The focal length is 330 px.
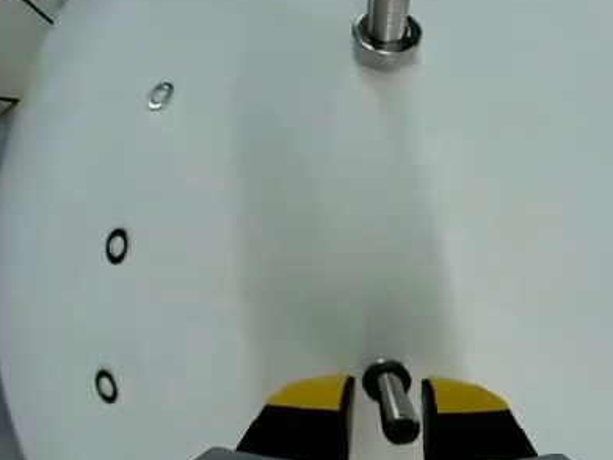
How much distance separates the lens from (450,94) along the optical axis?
0.151 m

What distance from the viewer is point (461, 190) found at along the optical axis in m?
0.139

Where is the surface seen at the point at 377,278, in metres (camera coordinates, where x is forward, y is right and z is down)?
(0.137, 0.029, 0.021)

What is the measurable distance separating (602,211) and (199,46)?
0.259m

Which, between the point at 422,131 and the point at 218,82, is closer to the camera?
the point at 422,131

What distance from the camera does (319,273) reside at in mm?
142

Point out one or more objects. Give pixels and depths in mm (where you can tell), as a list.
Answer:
- small bolt [389,402]
- large bolt [389,0]: 118 mm

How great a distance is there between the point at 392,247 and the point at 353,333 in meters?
0.041

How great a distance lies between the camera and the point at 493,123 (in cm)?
14.4

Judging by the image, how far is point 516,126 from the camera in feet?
0.464

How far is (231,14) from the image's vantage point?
0.622 feet

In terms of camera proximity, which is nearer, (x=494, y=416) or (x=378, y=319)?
(x=494, y=416)

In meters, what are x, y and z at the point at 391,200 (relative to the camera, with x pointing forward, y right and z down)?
(0.144, 0.037, -0.013)

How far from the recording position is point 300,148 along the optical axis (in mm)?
157

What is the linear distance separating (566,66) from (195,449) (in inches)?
12.10

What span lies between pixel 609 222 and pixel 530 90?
3.43 inches

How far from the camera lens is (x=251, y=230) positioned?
5.96 inches

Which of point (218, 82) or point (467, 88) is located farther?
point (218, 82)
